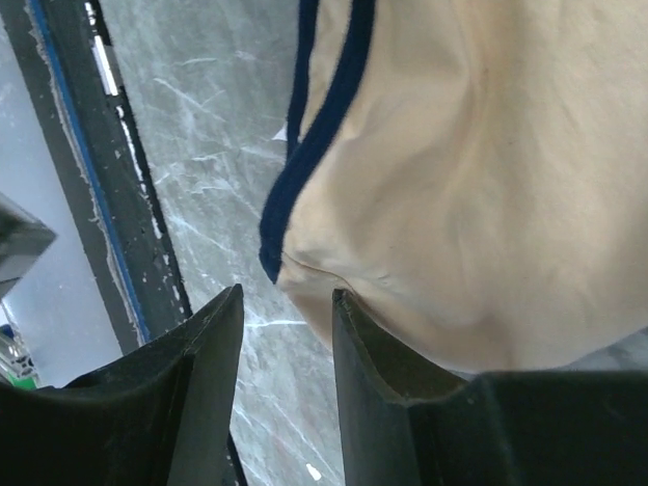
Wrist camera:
i need the depth for the surface at (392, 26) 0.109 m
i need the depth for the surface at (321, 19) 0.141 m
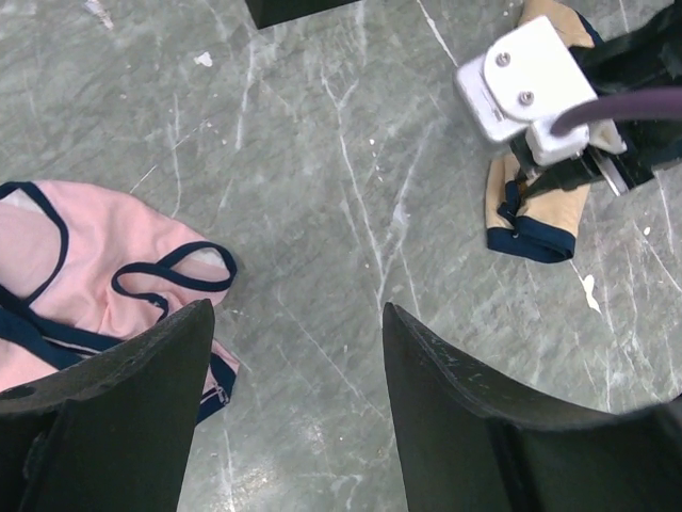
i need the depth for the surface at (273, 43) 0.342 m
i need the depth for the surface at (590, 57) 0.242 m
